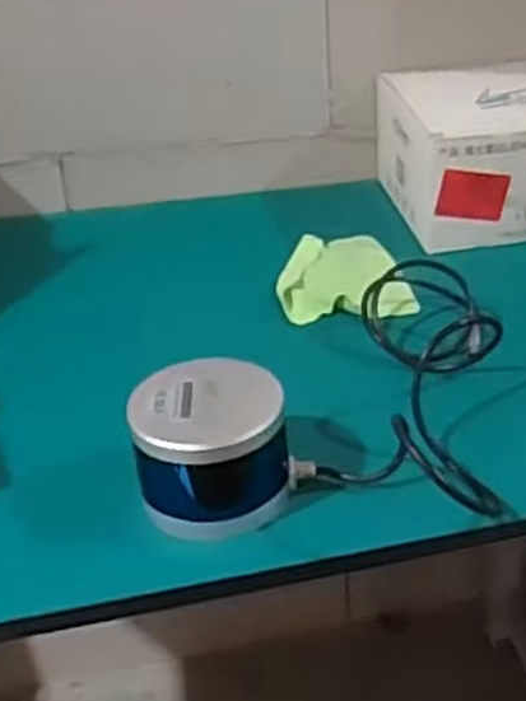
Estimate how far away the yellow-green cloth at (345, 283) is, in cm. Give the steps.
Opposite edges: (278, 300), (411, 288)
Actual size ≈ 12.5 cm
Apparent size = √((411 − 278)² + (300 − 288)²) = 134 px
Focal length ≈ 970 px
Distance from the camera = focal length × actual size / apparent size = 970 × 12.5 / 134 = 90.5 cm
